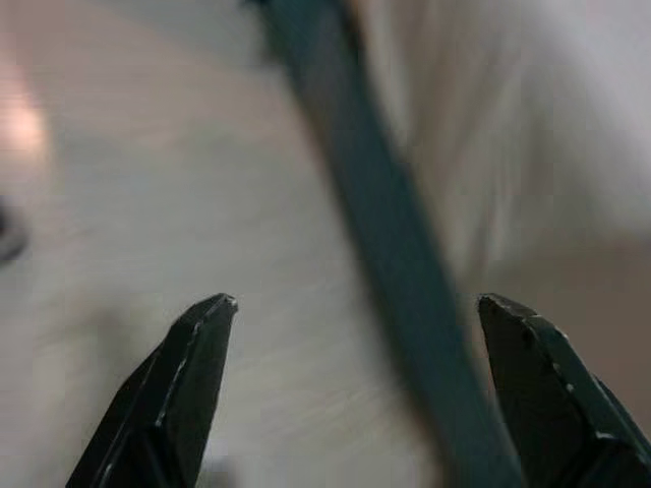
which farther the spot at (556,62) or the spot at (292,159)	spot at (292,159)
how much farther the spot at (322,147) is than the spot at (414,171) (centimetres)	22
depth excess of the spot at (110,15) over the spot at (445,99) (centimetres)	35
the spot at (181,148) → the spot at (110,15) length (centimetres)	32
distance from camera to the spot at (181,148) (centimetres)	75
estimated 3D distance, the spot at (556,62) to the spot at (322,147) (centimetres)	42
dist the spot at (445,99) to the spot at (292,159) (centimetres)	41
